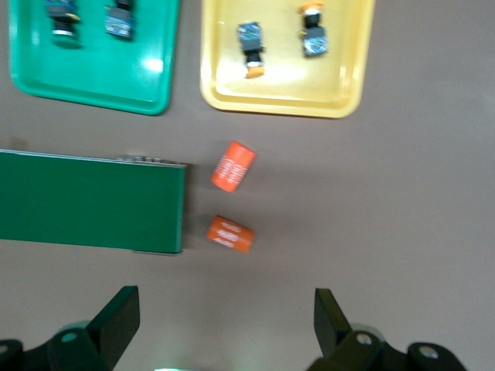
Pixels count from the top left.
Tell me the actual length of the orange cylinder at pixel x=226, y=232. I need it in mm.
approximately 81 mm
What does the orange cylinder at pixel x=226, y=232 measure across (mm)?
approximately 45 mm
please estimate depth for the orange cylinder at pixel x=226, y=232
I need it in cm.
approximately 55 cm
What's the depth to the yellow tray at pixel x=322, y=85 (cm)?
approximately 52 cm
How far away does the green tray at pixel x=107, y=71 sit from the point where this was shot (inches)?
approximately 20 in
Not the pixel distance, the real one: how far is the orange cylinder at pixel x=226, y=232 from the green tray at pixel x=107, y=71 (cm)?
approximately 35 cm
